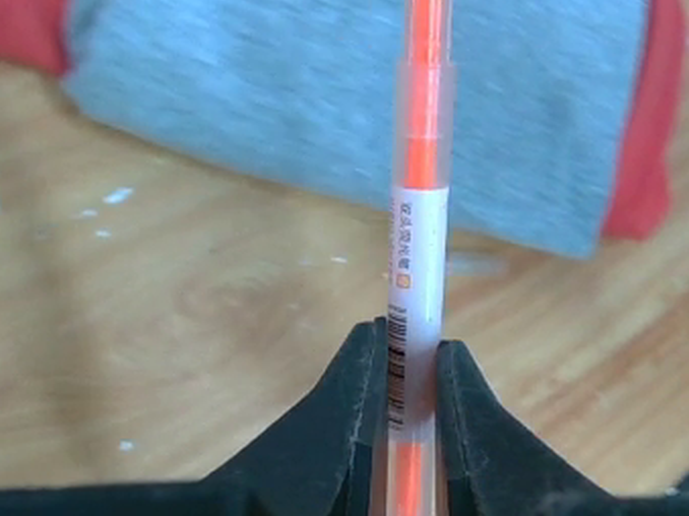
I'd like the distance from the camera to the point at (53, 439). 0.244 m or so.
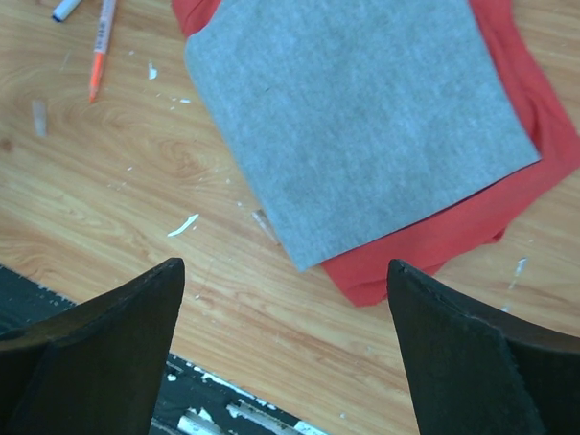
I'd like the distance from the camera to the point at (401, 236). 0.247 m or so.
